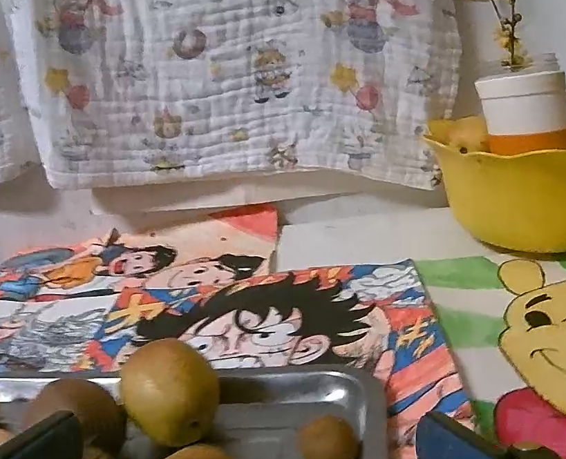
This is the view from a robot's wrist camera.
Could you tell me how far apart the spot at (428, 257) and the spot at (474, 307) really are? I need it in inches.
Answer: 4.0 in
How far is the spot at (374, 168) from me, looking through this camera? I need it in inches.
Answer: 21.0 in
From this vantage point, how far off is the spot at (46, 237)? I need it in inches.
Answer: 24.9 in
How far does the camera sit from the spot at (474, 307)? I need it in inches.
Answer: 13.9 in
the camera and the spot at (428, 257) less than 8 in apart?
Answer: No
